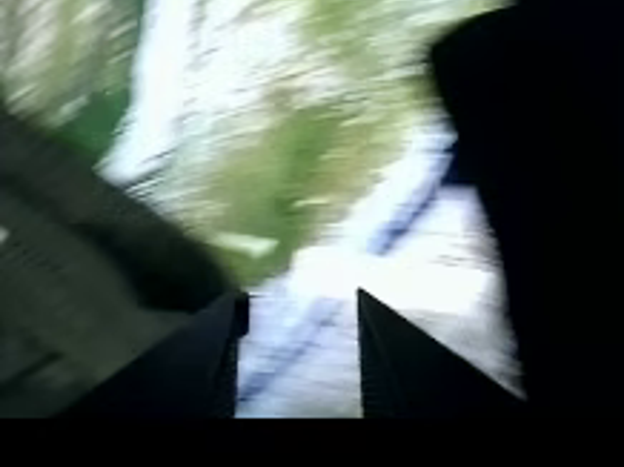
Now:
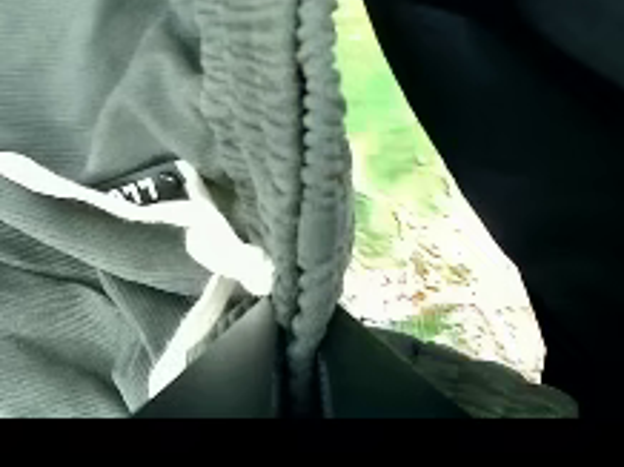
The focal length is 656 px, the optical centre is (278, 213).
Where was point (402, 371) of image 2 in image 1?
on the gripper
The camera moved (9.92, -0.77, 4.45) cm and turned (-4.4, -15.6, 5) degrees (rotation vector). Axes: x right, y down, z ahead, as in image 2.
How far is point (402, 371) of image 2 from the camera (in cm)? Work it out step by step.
Match in image 1: it moves with the camera, so can't triangulate
Depth: about 13.9 cm
